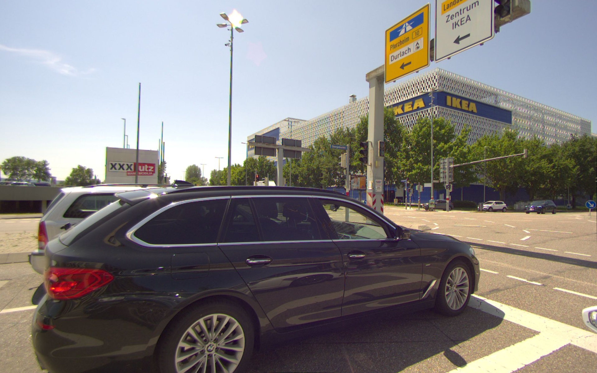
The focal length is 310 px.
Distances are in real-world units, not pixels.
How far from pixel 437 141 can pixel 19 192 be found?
182 feet

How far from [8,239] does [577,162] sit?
8950 centimetres

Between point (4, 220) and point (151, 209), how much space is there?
2080cm

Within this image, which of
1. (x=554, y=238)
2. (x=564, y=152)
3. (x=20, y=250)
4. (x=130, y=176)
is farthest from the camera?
(x=564, y=152)

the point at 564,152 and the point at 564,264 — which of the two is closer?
the point at 564,264

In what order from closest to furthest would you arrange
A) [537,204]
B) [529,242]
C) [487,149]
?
[529,242] → [537,204] → [487,149]

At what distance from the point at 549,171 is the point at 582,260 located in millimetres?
62771

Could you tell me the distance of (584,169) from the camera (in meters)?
65.0

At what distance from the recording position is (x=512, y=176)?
54.5 metres

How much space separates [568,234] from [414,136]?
140ft

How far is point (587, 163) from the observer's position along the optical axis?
66.1 metres

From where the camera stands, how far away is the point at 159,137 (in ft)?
145

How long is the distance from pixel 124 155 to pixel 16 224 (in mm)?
20289

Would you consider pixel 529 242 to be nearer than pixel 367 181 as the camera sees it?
Yes

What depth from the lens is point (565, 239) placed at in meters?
9.72

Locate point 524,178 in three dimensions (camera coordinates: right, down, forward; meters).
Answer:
(41.07, -1.74, 56.28)

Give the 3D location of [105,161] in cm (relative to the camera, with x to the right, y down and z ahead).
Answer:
(-2050, -278, 3215)

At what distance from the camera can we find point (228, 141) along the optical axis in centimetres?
2319

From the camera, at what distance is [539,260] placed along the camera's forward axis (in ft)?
21.5

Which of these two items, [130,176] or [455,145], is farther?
[455,145]

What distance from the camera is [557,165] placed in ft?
180

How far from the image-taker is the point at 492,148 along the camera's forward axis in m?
50.8

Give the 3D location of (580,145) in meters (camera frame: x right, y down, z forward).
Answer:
(60.66, -9.14, 66.30)
